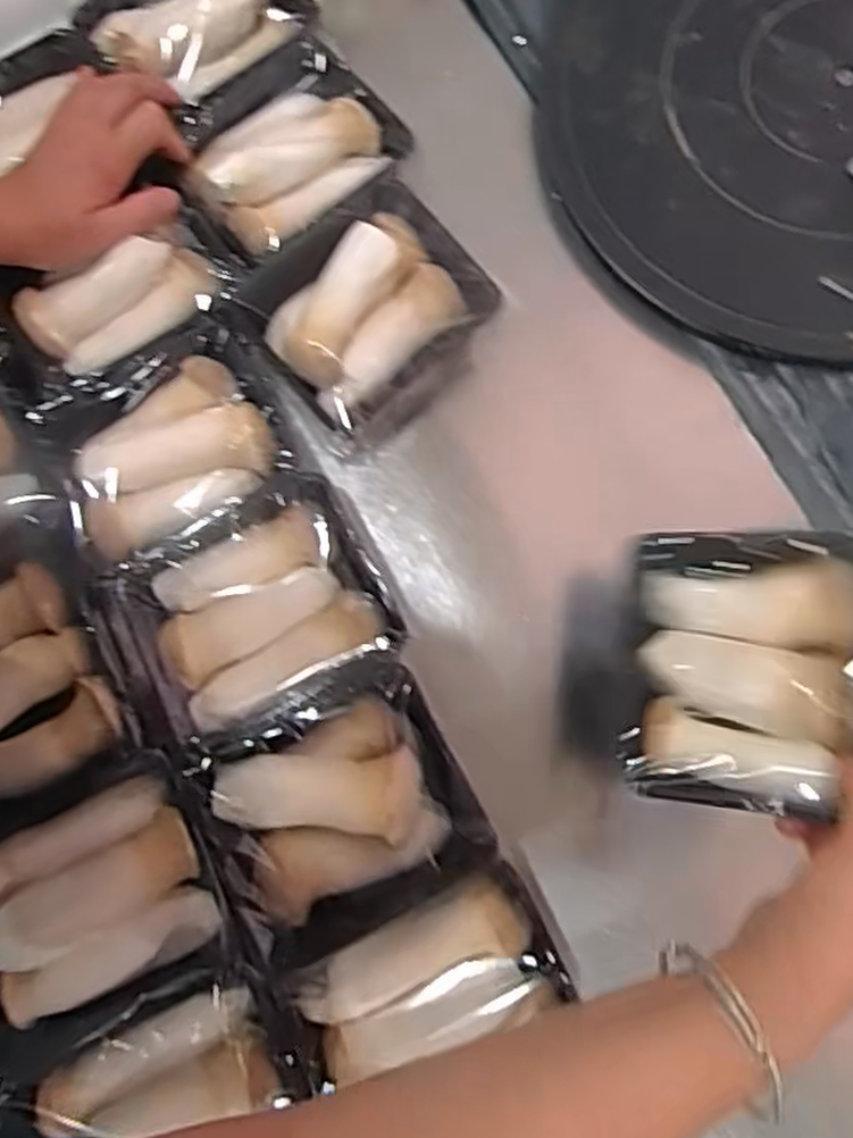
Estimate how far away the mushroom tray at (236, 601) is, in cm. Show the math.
Edge pixels: (124, 683), (377, 565)
Actual size ≈ 17.0 cm
Size in pixels = sqrt((377 - 124)^2 + (683 - 565)^2) = 279 px
Focal length ≈ 830 px
Distance = focal length * actual size / size in pixels = 830 * 17.0 / 279 = 50.6 cm
